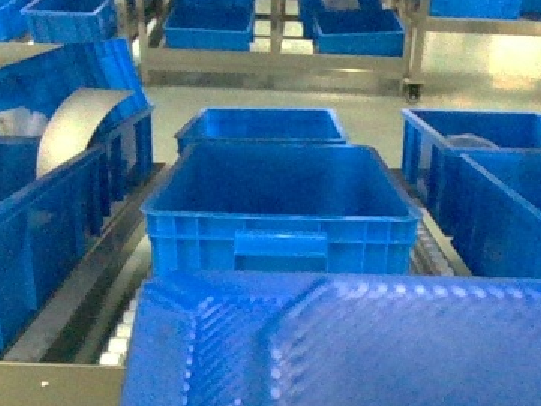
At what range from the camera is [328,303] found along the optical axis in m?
0.09

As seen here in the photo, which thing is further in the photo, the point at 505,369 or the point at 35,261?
the point at 35,261

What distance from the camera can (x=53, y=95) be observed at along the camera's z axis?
3.475 feet

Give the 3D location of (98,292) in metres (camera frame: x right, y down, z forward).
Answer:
(-0.235, 0.124, 0.826)

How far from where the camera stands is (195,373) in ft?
0.32

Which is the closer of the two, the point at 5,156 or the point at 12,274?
the point at 12,274

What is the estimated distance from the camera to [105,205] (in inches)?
42.64

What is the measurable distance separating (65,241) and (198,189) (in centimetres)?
24.6

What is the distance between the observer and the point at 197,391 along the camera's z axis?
95 millimetres

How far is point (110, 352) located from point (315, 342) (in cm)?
66.3

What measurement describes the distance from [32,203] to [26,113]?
394mm

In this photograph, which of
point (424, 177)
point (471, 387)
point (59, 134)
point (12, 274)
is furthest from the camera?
point (424, 177)

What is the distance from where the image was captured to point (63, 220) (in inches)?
34.13

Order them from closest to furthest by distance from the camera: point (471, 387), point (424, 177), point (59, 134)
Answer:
1. point (471, 387)
2. point (59, 134)
3. point (424, 177)

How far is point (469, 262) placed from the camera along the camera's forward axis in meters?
0.95

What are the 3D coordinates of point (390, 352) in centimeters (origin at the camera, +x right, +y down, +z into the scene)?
(1.7, 2.1, 8.3)

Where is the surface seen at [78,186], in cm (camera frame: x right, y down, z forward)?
(-28.6, -2.3, 91.9)

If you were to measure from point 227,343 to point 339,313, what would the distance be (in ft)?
0.07

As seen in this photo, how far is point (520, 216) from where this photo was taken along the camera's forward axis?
752mm

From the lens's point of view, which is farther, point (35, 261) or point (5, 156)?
point (5, 156)

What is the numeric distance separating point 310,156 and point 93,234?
0.39 m

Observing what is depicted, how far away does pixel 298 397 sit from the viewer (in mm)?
78

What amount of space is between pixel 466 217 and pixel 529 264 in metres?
0.26
